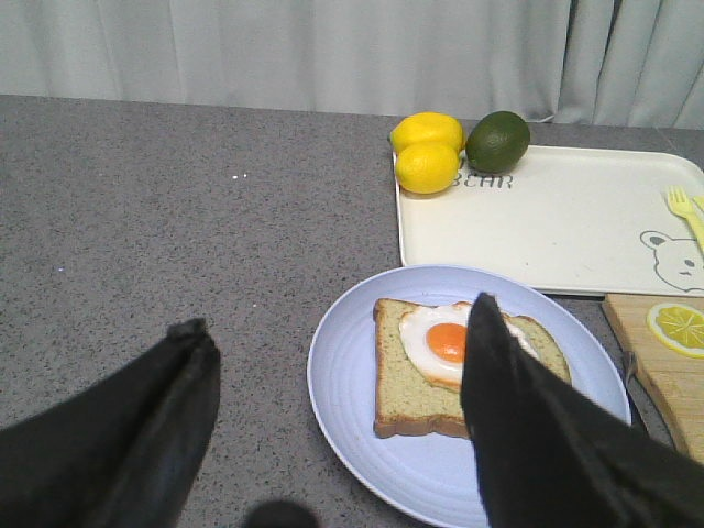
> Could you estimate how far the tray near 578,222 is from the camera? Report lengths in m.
0.583 m
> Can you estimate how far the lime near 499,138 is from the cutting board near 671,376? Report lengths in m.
0.309 m
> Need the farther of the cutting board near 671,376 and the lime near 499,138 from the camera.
the lime
